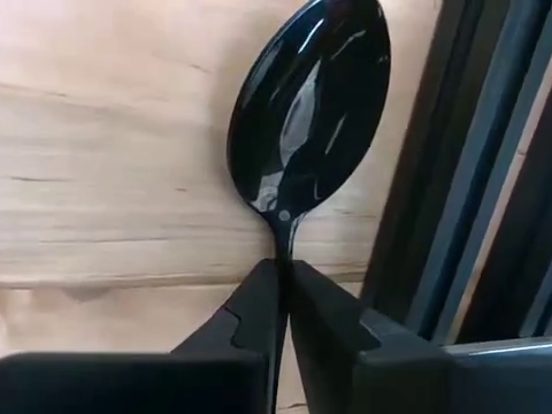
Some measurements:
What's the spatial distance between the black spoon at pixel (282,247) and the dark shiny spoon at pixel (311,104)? 3.6 centimeters
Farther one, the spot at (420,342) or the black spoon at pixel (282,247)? the black spoon at pixel (282,247)
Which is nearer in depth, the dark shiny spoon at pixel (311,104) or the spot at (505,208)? the dark shiny spoon at pixel (311,104)
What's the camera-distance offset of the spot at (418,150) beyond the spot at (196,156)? 2.4 centimeters
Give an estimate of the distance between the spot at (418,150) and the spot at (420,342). 5.8 centimeters
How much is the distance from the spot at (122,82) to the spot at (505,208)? 12.9 centimeters
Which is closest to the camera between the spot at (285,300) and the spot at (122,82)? the spot at (122,82)
